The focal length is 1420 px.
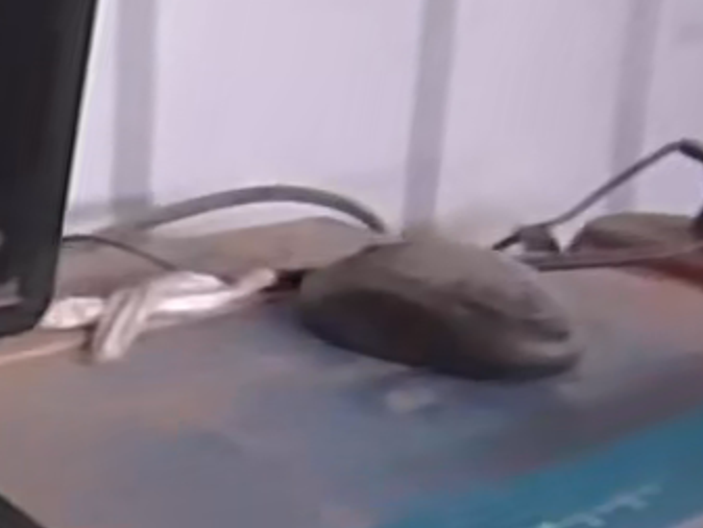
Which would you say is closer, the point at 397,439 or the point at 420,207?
the point at 397,439

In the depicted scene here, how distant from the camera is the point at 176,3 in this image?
86.7cm

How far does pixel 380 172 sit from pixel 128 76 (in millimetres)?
217

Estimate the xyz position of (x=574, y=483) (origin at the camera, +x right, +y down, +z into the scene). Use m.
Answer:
(0.061, 0.060, 0.393)

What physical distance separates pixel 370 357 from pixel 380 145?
0.394 meters

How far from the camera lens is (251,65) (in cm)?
85.8

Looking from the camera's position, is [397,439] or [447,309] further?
[447,309]

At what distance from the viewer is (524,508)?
38.0 centimetres

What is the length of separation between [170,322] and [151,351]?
19 mm

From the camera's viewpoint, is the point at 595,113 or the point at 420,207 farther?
the point at 595,113

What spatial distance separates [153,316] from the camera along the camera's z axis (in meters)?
0.440

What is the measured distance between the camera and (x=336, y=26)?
825 mm

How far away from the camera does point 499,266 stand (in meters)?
0.441

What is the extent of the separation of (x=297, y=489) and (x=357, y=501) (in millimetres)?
15

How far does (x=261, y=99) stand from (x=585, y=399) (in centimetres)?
47.2

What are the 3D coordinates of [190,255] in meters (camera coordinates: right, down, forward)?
(-0.059, -0.003, 0.516)

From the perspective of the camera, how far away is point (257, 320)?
17.93 inches

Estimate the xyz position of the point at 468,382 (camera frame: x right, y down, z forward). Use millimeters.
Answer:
(34, 35, 424)

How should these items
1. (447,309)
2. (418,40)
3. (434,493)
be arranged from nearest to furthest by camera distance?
(434,493), (447,309), (418,40)

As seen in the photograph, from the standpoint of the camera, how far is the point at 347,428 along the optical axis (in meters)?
0.386

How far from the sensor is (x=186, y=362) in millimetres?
417

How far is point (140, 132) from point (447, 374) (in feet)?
0.898

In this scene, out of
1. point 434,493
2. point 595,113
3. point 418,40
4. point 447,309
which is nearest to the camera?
point 434,493
